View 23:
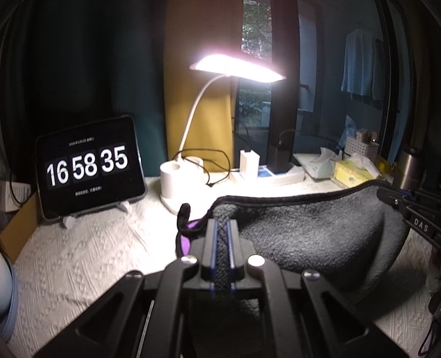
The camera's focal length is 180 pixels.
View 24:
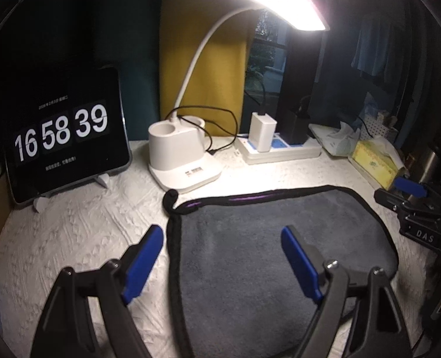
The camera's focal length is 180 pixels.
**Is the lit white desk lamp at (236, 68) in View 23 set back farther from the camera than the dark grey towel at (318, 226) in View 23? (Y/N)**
Y.

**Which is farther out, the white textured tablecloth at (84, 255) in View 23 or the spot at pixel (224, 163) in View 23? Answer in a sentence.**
I think the spot at pixel (224, 163) in View 23.

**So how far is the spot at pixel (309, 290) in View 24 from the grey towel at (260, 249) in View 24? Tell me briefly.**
About 11.5 cm, straight-line.

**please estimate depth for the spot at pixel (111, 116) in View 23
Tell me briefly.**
Depth: 32.3 cm.

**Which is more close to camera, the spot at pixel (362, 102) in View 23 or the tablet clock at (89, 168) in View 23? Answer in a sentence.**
I'd say the tablet clock at (89, 168) in View 23.

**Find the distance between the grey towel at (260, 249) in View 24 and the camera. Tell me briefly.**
Close to 17.7 cm.

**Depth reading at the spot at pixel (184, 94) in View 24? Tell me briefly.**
Roughly 26.6 cm.

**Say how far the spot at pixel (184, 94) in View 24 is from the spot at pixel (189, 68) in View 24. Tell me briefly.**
6.0 cm or so.

